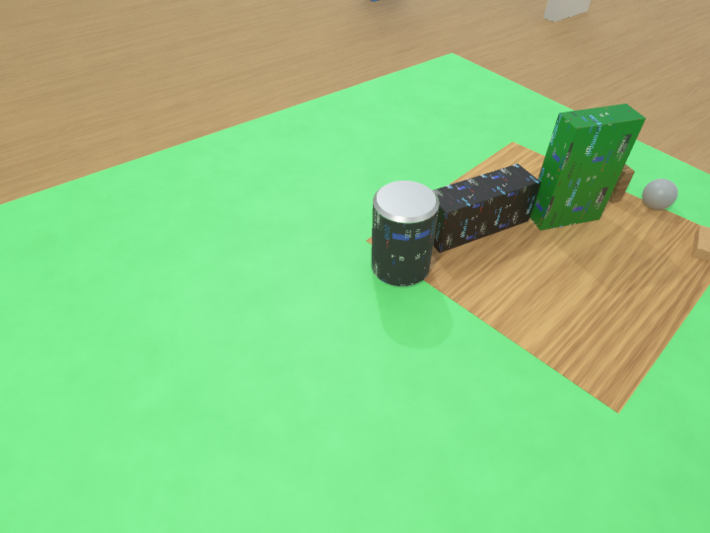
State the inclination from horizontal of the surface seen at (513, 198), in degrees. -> 90 deg
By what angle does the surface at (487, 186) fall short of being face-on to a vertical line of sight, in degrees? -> 0 deg
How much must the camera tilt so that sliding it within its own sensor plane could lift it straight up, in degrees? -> 46 deg
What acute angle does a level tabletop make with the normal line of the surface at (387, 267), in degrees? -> 0 deg
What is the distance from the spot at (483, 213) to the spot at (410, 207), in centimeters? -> 13.9 centimeters
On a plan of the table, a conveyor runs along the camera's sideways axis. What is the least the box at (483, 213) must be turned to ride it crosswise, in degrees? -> 65 deg
